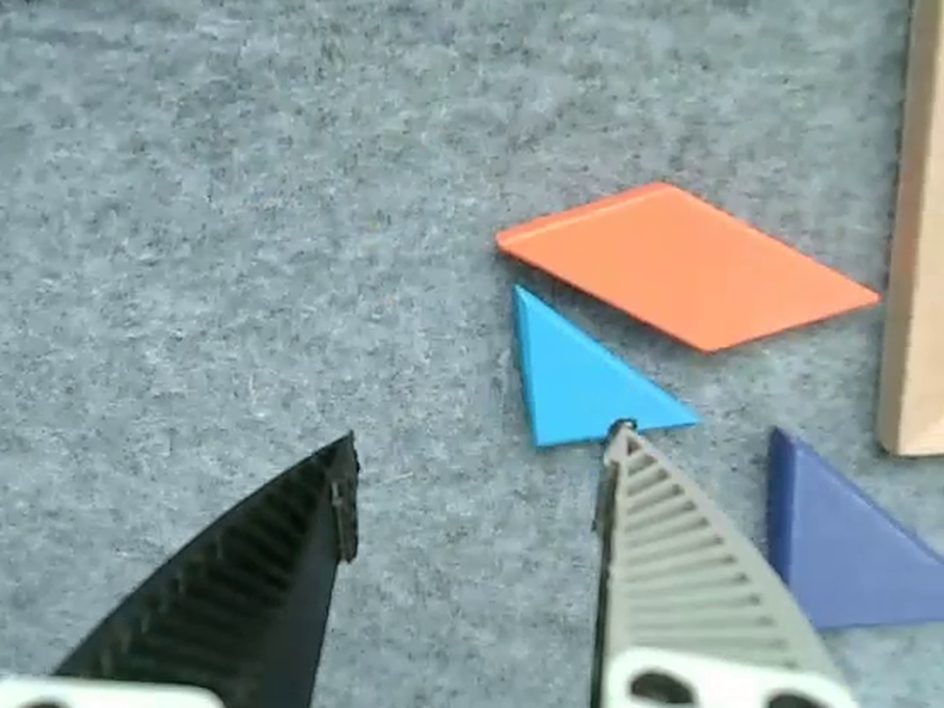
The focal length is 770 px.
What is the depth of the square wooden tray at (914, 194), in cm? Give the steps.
Real span: about 8.5 cm
Edge pixels: (909, 21), (909, 456)
Apparent span = 456 - 21 = 435 px
Depth = focal length * real span / apparent span = 770 * 8.5 / 435 = 15.0 cm
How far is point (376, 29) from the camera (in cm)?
15.0
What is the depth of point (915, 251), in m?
0.147
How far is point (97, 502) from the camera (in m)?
0.181
